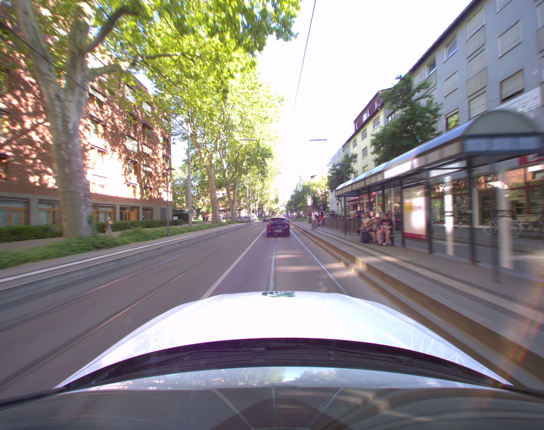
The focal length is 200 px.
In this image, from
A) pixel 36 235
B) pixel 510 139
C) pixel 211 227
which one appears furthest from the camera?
pixel 211 227

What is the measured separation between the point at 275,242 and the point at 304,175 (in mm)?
51981

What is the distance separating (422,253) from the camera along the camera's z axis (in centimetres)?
597

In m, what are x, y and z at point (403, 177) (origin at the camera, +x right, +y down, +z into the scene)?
(4.57, -1.30, 7.29)

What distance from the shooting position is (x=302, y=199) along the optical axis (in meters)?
64.1

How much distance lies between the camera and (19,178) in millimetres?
15046

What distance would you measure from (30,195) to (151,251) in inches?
647

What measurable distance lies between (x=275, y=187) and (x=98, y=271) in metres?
57.4

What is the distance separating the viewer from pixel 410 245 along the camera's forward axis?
7722 mm

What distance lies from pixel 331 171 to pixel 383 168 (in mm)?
25553

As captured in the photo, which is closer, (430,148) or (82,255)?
(430,148)

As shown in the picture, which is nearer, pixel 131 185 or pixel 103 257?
pixel 103 257

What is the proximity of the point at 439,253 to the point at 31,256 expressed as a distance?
12339 millimetres

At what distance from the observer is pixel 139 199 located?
93.1ft

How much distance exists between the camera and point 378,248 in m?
7.02

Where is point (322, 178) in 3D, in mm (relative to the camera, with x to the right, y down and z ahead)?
(17424, -13172, 76287)

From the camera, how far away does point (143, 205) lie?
29097 mm

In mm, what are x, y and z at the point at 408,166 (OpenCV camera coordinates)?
(3249, -1142, 5001)

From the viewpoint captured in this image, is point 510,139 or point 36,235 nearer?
point 510,139

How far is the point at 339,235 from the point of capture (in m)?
11.6

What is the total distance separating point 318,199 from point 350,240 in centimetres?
6196

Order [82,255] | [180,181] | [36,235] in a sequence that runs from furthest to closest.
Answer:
1. [180,181]
2. [36,235]
3. [82,255]

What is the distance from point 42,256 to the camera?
6.40m
